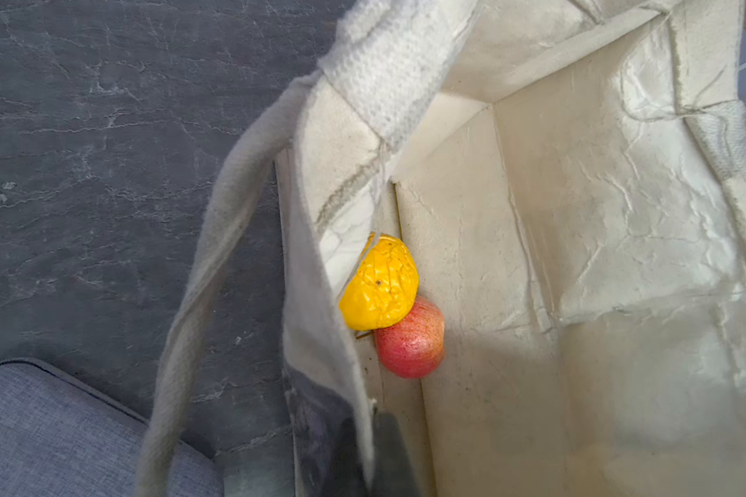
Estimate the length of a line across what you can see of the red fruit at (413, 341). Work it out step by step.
Physical size ≈ 5.8 cm
Opposite edges: (384, 366), (443, 317)
Size in pixels = √((443 - 384)² + (366 - 317)²) = 77 px
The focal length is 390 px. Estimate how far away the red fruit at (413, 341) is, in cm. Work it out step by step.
Distance = focal length · physical size / size in pixels = 390 · 5.8 / 77 = 29.4 cm
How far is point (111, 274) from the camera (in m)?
0.284
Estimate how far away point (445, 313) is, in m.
0.344
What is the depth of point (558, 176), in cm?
27.3
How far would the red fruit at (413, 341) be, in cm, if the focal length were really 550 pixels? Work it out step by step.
Distance = focal length · physical size / size in pixels = 550 · 5.8 / 77 = 41.4 cm
